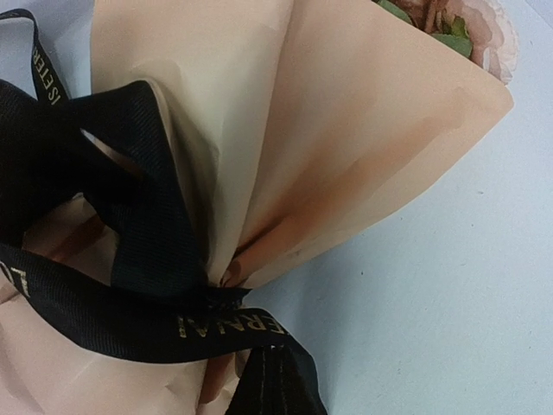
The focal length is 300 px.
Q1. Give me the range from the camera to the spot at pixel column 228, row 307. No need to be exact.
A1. ~4 in

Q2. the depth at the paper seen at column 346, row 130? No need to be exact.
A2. ~5 in

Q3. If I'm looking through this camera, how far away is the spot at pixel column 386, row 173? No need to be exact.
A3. ~4 in

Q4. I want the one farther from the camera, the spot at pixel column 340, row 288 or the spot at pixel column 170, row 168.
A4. The spot at pixel column 340, row 288

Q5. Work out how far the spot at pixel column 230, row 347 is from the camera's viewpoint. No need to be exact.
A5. ~3 in

